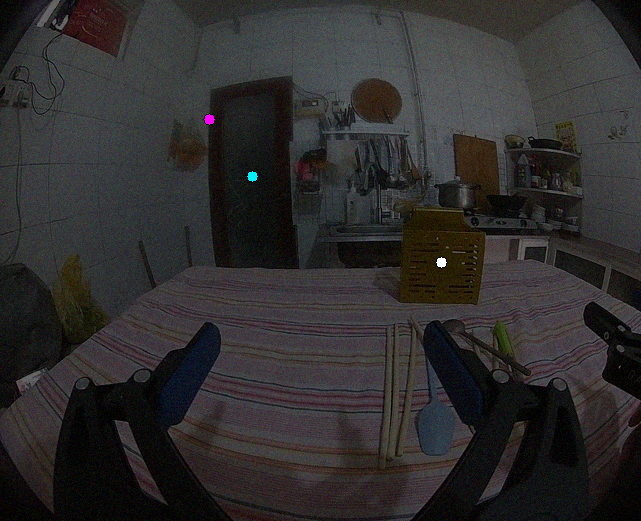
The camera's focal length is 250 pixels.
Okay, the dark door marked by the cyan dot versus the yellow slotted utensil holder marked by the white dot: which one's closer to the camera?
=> The yellow slotted utensil holder.
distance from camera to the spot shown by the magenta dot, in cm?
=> 157.5 cm.
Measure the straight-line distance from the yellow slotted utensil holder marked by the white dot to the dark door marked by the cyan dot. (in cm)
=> 158.7 cm.
